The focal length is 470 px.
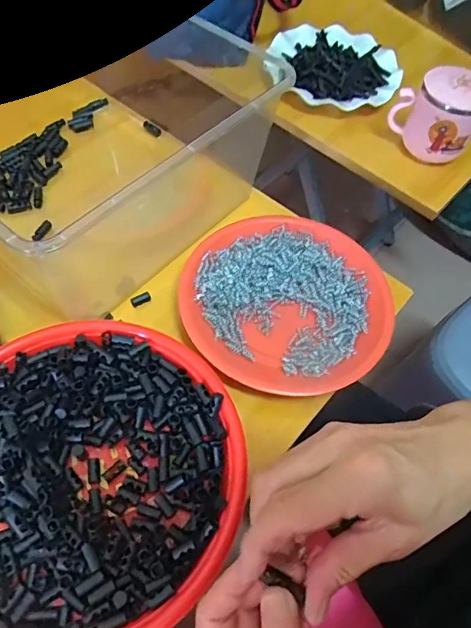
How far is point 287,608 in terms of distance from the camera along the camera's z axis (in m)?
0.232

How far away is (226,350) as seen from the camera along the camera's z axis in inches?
16.51

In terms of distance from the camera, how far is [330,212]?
1.314 m

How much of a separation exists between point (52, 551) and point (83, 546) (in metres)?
0.021

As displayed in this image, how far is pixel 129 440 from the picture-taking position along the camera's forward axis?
14.82 inches

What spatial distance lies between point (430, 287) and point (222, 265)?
898mm

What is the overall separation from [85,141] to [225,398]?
0.373 metres

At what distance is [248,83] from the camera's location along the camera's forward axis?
0.623 meters

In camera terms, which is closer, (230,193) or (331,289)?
(331,289)

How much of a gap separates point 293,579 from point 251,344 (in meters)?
0.220

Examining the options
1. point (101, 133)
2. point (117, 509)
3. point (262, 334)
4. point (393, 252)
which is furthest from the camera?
point (393, 252)

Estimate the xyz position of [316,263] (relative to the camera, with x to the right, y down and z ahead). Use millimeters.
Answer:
(81, -51, 473)

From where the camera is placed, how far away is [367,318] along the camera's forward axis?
0.442 m

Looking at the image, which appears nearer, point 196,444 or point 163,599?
point 163,599

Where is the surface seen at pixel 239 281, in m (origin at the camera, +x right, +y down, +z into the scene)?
(0.004, -0.031, 0.452)

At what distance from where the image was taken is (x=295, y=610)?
0.763 ft

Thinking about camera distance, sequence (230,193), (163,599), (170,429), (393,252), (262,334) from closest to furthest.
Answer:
(163,599) < (170,429) < (262,334) < (230,193) < (393,252)

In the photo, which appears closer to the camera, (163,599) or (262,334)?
(163,599)

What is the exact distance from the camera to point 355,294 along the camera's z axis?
0.457 m

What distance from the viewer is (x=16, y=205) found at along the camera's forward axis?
0.502 metres

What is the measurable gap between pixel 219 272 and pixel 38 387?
0.188m

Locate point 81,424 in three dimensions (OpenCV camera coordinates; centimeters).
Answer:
(-12.1, 8.6, 36.8)

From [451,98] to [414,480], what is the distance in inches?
18.09
